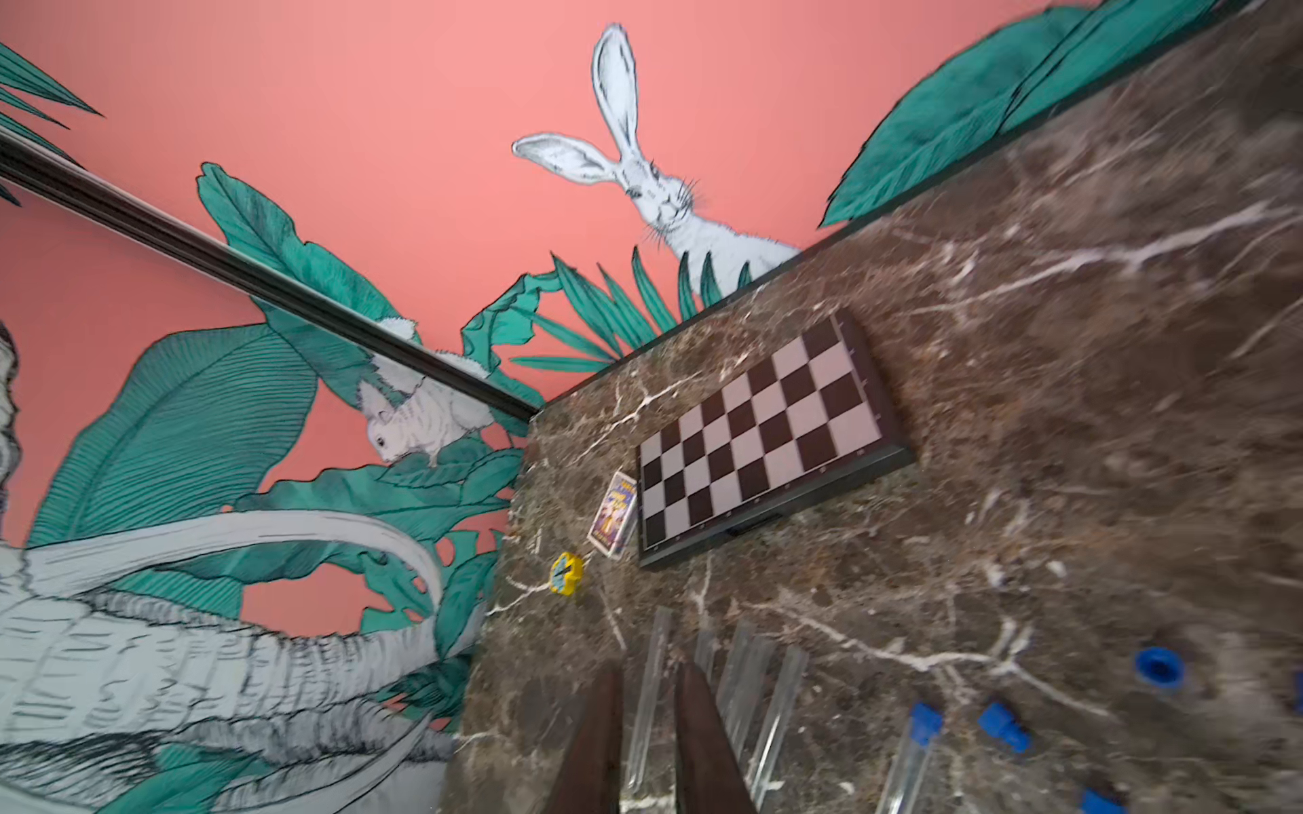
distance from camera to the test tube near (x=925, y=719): 0.274 metres.
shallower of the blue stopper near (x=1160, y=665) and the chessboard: The blue stopper.
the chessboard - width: 0.142 metres.
